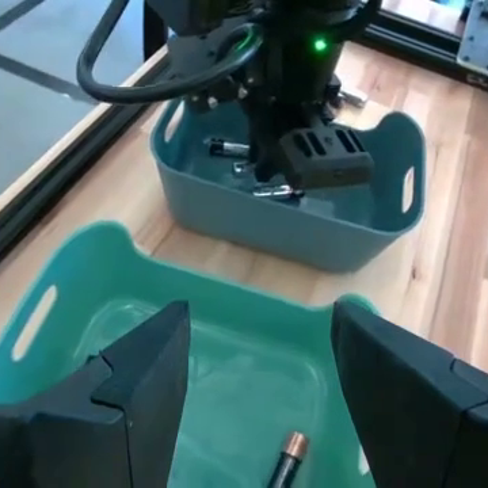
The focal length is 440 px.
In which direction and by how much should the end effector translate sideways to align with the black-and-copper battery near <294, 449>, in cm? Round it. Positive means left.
-3

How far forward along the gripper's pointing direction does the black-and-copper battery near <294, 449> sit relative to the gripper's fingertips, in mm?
123

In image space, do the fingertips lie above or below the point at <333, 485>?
above

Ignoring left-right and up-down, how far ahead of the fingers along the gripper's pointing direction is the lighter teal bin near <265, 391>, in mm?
156

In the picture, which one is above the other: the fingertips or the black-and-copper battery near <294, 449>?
the fingertips

